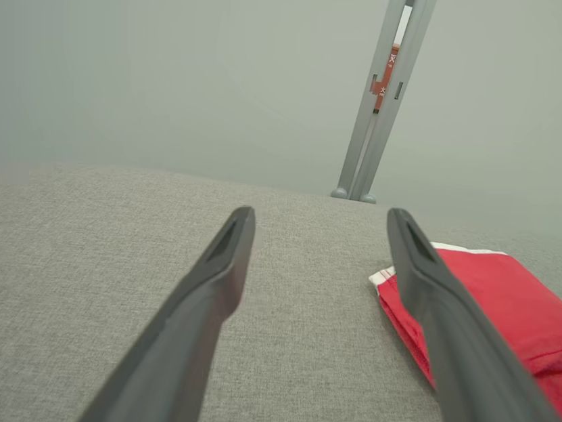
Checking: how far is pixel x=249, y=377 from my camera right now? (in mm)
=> 211 mm
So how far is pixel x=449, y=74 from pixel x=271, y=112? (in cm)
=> 36.6 cm
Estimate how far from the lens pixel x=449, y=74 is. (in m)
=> 0.621 m
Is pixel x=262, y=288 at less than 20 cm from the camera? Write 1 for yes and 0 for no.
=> 0
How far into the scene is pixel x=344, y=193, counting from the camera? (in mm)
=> 768 mm
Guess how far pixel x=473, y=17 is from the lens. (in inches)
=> 22.3 in
